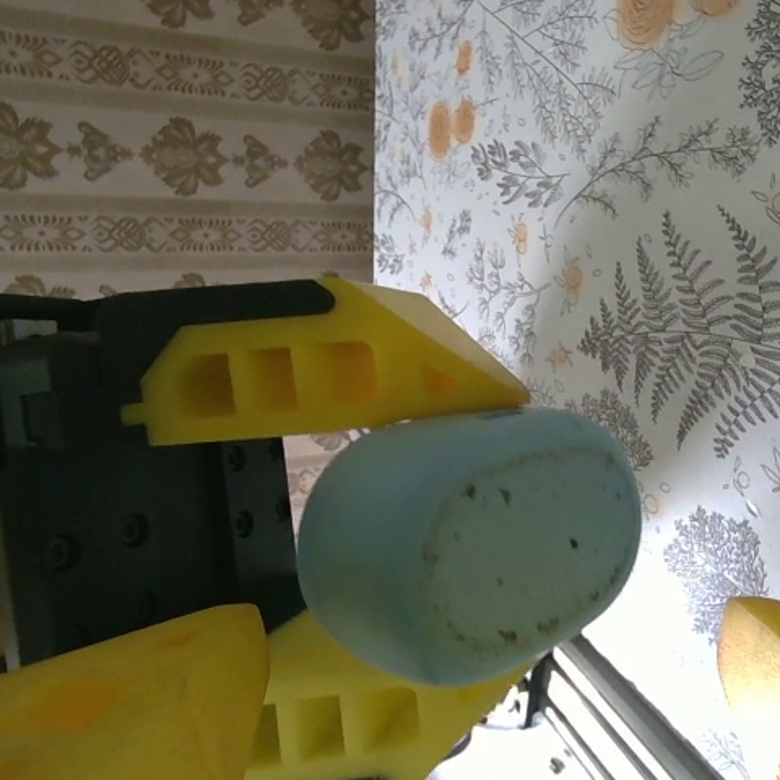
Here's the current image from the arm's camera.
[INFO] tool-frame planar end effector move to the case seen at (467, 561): Left: 0.004 m / up: 0.013 m
